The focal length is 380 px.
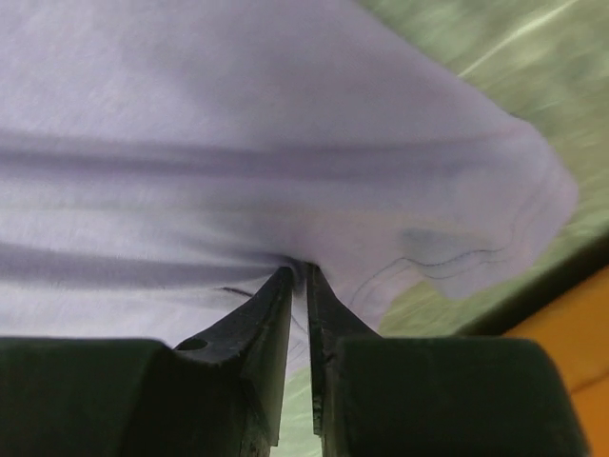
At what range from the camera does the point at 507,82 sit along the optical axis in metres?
0.115

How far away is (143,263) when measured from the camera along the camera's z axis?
0.131m

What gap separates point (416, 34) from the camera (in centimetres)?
9.6

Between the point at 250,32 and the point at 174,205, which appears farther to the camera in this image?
the point at 174,205

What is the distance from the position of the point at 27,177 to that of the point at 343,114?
0.295 feet

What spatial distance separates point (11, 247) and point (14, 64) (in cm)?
5.9

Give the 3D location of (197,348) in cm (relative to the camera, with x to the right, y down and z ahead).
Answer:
(-2.2, 2.3, 7.1)

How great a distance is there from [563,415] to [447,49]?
0.098 meters

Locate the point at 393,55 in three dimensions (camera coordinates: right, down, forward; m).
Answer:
(0.022, -0.046, 0.099)

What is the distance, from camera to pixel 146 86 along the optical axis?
0.301ft

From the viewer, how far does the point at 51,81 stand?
0.284ft

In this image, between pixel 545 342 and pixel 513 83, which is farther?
pixel 545 342

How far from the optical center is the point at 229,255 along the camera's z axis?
140 millimetres

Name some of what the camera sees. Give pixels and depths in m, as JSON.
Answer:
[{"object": "lavender cloth", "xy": [237, 124], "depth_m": 0.105}]

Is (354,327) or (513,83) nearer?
(354,327)

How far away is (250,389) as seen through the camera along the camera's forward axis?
0.268ft

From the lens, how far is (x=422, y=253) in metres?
0.169

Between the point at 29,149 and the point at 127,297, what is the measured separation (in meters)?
0.065
